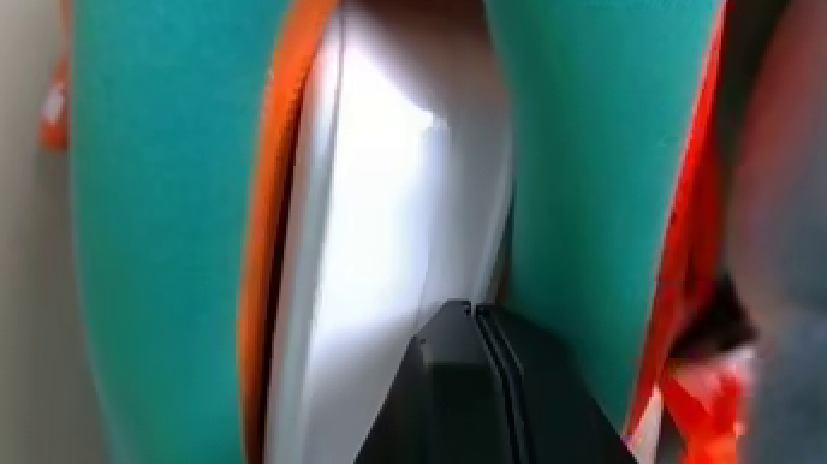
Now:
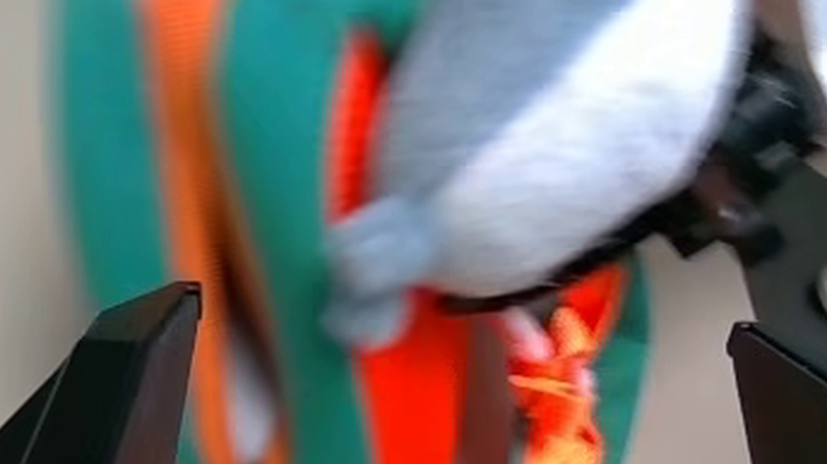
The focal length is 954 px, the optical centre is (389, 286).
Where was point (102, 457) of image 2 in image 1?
on the gripper
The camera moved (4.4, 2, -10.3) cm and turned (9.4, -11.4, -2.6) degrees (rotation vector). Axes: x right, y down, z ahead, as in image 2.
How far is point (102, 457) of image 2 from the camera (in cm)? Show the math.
Same point in image 1: it moves with the camera, so can't triangulate
Depth by eye ≈ 8.6 cm
